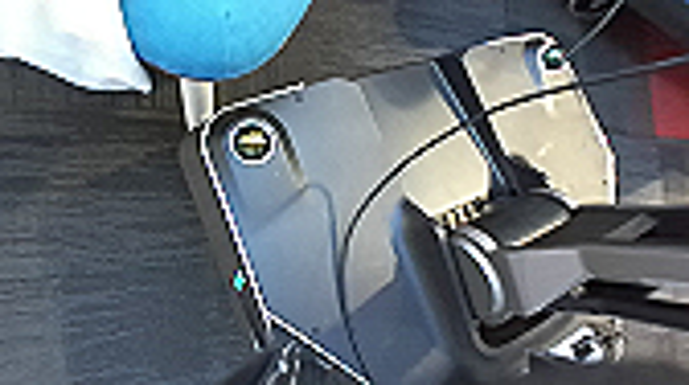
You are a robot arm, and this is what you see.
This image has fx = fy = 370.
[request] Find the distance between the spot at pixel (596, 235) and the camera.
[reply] 14 in
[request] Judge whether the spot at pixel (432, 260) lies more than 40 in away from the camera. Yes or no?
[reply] no
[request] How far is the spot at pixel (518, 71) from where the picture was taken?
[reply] 24 in
